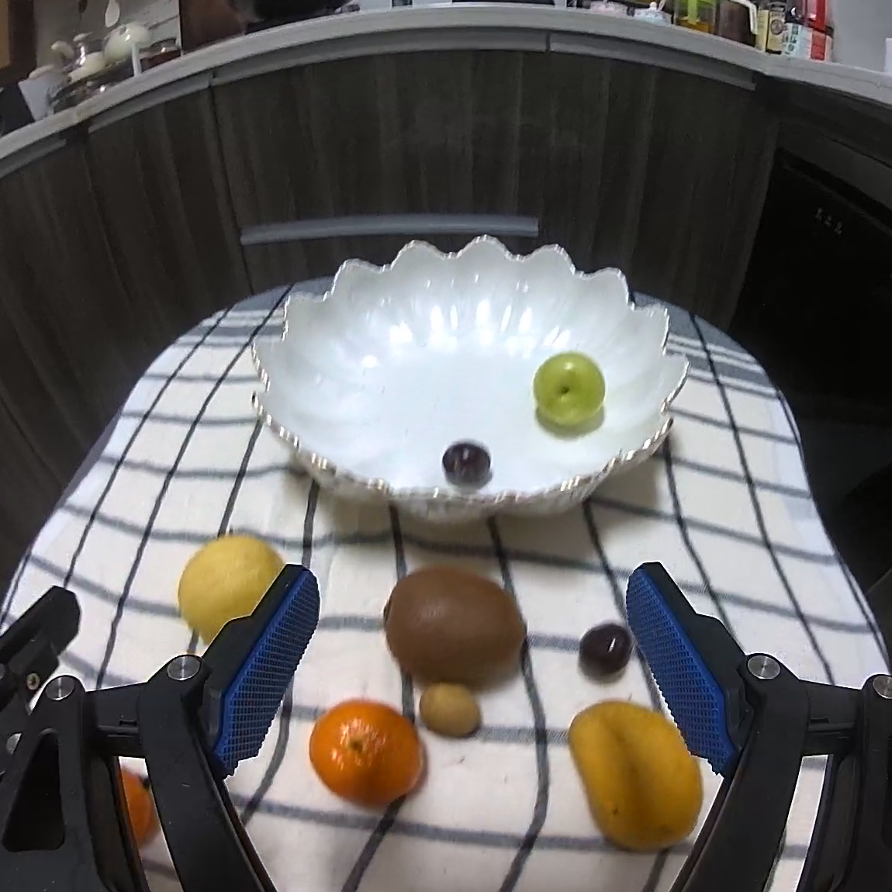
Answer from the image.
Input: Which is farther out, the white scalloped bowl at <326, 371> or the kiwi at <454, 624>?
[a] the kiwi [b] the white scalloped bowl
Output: [b]
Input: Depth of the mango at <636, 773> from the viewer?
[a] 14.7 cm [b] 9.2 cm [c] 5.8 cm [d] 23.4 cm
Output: [a]
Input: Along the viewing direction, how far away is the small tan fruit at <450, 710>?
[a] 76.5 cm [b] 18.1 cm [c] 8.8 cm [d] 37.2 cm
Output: [b]
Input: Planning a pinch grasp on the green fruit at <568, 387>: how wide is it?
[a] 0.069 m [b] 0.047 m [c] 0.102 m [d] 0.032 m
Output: [b]
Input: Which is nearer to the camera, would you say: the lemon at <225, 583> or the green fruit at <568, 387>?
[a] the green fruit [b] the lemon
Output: [b]
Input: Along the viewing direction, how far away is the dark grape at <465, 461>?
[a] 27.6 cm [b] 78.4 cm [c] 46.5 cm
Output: [a]
